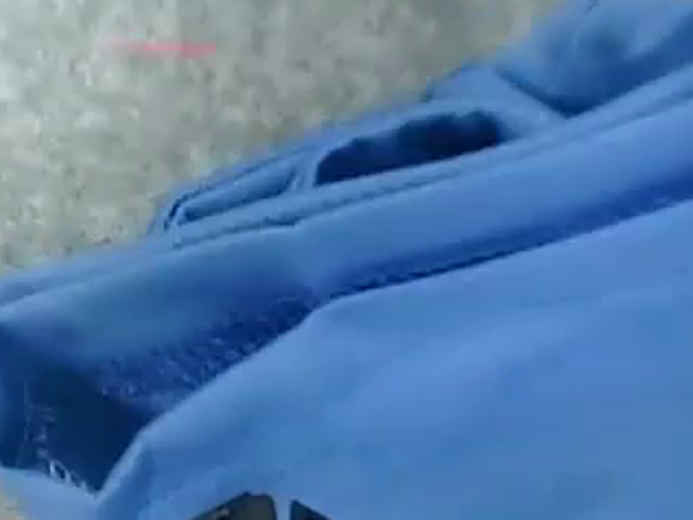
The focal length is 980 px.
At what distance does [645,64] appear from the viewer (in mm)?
132

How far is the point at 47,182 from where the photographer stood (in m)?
0.149

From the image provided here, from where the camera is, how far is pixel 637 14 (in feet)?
0.432

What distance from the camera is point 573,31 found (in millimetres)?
136

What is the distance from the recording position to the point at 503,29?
13.8 cm

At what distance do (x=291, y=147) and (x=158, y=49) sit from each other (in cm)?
2.3

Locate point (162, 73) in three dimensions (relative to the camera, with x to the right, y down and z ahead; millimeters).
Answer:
(-26, -26, 142)

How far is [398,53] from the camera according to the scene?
140mm

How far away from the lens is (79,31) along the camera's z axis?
14.0 cm

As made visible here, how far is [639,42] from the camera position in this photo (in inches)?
5.18

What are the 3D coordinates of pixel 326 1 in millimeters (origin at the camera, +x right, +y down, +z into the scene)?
(-3, -35, 137)

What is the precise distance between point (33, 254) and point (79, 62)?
0.031m

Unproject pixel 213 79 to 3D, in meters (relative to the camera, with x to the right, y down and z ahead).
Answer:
(-0.019, -0.025, 0.142)

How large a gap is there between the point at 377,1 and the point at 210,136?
3.0 centimetres

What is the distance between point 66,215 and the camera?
0.151 metres
